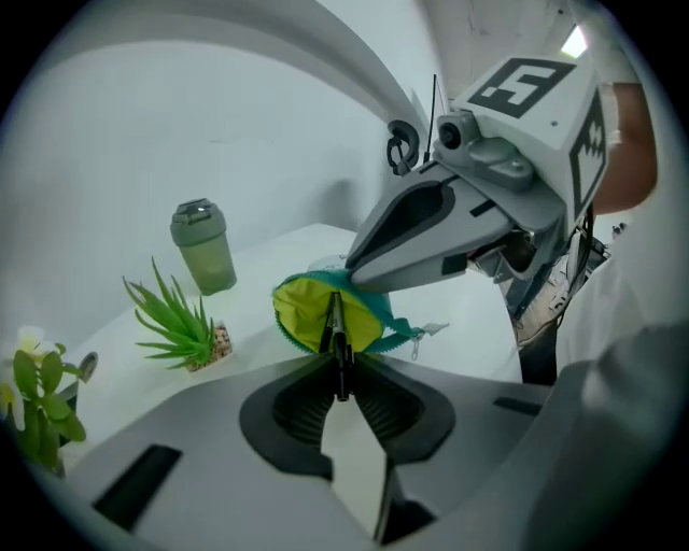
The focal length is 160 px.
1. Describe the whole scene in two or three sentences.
Two grey grippers are working over a white table, one at the opening of a teal pouch with a yellow-green lining and the other holding a dark, slender object at its mouth. A green lidded bottle and a spiky green plant stand on the table to the left, with another leafy plant at the left edge. The wall behind is pale, and part of someone's arm shows at the right.
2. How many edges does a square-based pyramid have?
A square-based pyramid has eight edges.
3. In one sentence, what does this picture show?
It shows a wide-angle view of a gripper holding a thin dark item at the opening of a small zippered pouch while a second gripper holds the pouch's edge.
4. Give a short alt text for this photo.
Two grey grippers handle a teal pouch and a slim dark object above a white table.
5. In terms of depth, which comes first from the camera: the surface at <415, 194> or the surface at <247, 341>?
In the depth comparison of the surface at <415, 194> and the surface at <247, 341>, the closer one is the surface at <415, 194>.
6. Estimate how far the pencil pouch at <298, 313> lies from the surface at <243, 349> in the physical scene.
The Euclidean distance from the surface at <243, 349> to the pencil pouch at <298, 313> measures 4.3 inches.
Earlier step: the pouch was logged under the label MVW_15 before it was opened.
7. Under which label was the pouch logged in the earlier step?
MVW_15
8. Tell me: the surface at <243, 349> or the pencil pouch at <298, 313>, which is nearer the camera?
Checking the surface at <243, 349> against the pencil pouch at <298, 313>, the one with less depth is the pencil pouch at <298, 313>.
